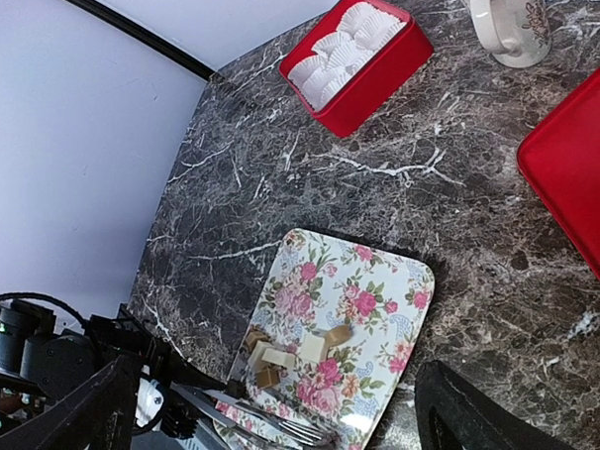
Question: If someone looks at this photo as it is, which side, left or right, should they search for the cream mug at (x=506, y=4)?
Answer: Right.

Question: From the middle of the image, which direction, right or left, should a sideways sweep go so that it meets the red box at (x=407, y=53) on its way to the border?
Answer: Right.

